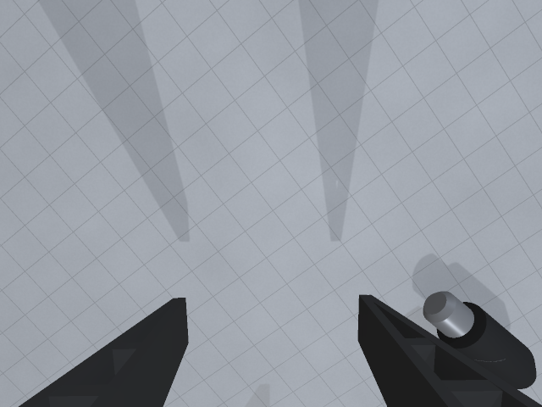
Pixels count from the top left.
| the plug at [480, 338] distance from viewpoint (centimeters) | 11 |
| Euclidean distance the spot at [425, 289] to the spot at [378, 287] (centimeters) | 2 |
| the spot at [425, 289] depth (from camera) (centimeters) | 12 |
